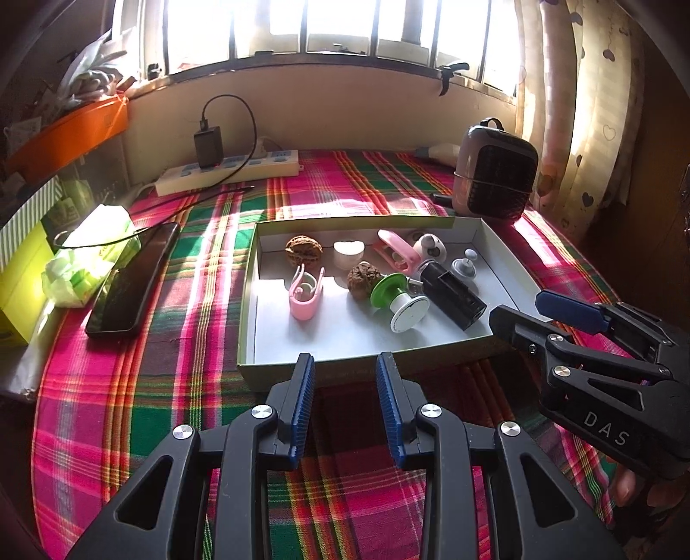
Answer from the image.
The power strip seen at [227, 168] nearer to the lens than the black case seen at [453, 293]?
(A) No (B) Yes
(A) No

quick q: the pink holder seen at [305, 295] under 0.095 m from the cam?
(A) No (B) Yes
(A) No

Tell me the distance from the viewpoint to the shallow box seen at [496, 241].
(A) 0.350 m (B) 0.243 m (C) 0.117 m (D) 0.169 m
(B) 0.243 m

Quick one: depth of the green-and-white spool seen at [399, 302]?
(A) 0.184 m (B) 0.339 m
(A) 0.184 m

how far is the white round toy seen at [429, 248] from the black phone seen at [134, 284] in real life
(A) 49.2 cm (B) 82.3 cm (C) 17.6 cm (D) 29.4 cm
(D) 29.4 cm

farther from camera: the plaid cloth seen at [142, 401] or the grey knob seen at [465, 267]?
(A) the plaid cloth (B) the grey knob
(B) the grey knob

